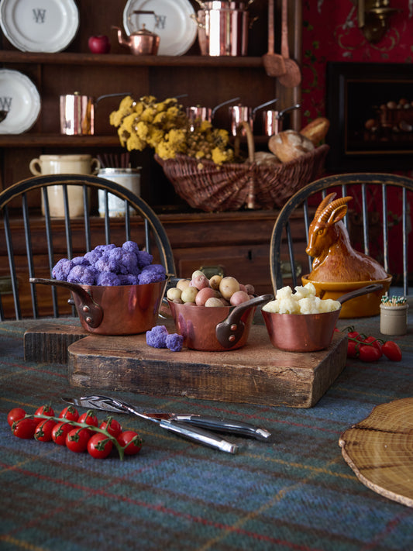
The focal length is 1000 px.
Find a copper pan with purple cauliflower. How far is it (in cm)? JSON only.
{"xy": [112, 287], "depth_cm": 140.5}
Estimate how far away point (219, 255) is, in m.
3.07
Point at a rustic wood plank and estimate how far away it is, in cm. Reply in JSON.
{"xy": [208, 370], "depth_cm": 128.4}
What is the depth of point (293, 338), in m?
1.32
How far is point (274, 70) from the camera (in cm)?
327.4
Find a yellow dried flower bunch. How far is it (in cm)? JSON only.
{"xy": [168, 131], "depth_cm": 301.4}
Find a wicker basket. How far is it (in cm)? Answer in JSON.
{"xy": [240, 179], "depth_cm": 295.6}
